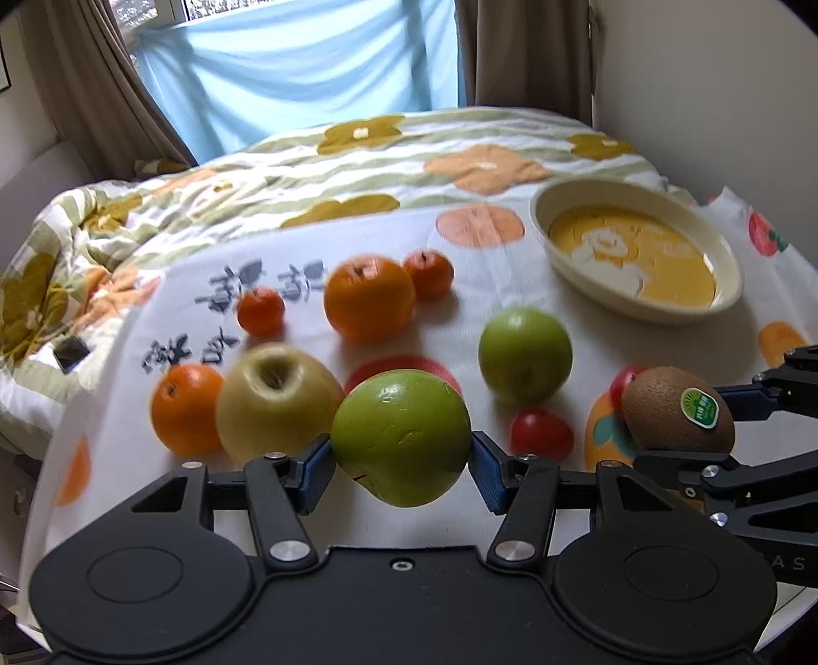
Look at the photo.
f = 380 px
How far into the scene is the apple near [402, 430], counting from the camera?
12.2 cm

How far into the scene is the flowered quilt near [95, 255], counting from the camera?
77.0 cm

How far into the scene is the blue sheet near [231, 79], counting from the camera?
114.2 cm

